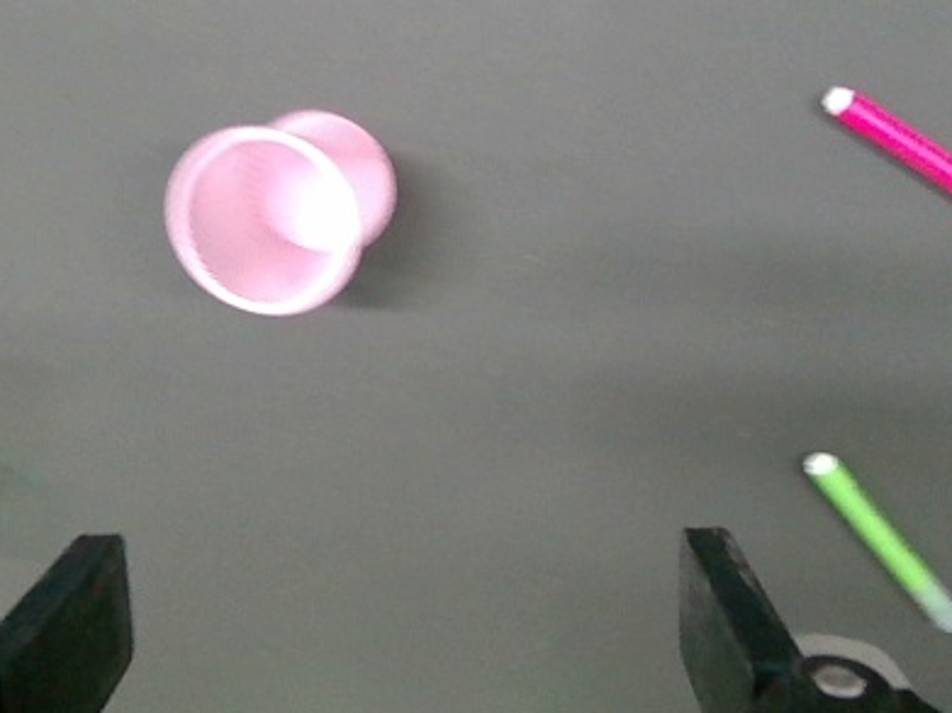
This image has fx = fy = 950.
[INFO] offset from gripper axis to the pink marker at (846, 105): 20.2 centimeters right, 10.1 centimeters up
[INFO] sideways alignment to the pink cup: 9.8 centimeters left
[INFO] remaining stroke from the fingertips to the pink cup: 37.7 centimeters
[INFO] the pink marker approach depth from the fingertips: 32.4 centimeters
